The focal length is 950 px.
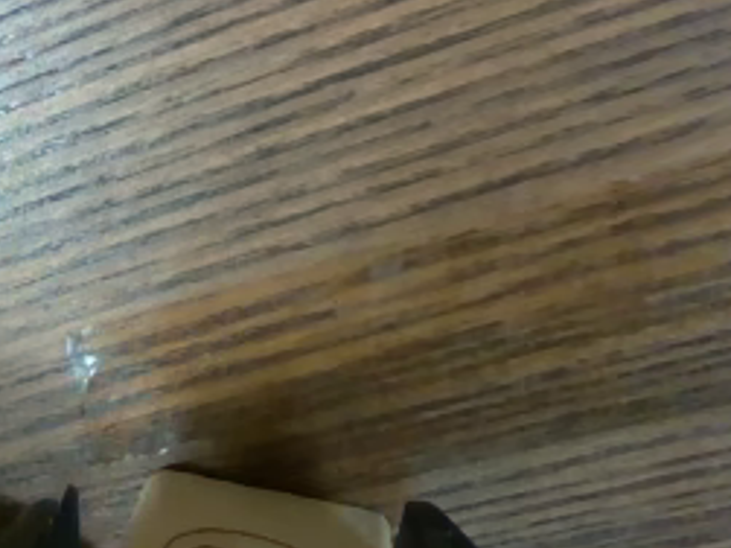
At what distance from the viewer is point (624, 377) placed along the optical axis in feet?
0.351

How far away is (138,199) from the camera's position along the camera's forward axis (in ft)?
0.338

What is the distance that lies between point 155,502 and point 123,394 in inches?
0.53

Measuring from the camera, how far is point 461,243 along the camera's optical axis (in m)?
0.103

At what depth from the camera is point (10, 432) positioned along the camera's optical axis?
0.114m

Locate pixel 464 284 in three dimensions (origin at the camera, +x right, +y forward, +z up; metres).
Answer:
(0.010, 0.104, -0.001)

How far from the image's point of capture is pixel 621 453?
0.110 meters

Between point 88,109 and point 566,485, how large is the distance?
0.068 metres

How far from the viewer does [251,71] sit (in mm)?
98

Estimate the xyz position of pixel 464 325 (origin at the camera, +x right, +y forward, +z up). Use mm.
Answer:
(10, 106, -5)

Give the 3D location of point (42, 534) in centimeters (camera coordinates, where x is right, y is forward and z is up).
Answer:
(-2.8, 8.1, -2.3)

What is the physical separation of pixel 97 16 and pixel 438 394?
0.056m

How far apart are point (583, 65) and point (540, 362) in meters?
0.032

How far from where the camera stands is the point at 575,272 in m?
0.103

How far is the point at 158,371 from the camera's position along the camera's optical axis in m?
0.110

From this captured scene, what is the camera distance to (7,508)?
11.8 centimetres
